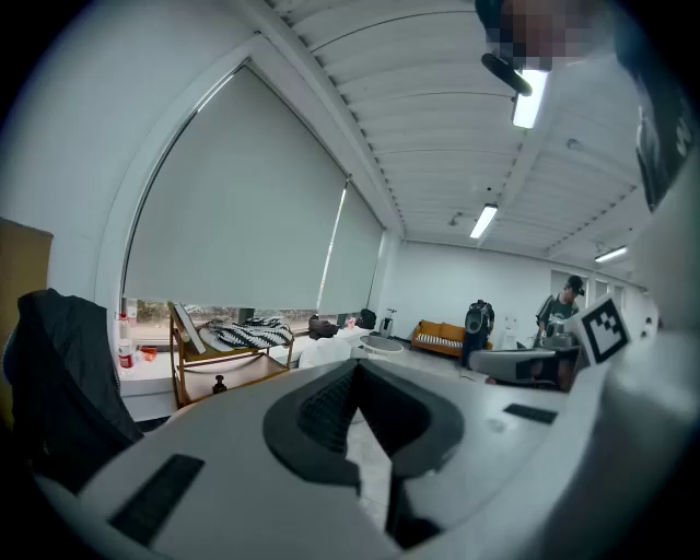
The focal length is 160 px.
Estimate the camera's range to pixel (370, 347). Use feet.
about 6 ft
depth of pixel (339, 310)
Use feet.
about 8 ft
Pixel (259, 138) to pixel (370, 347), how far, in feet?
about 8 ft
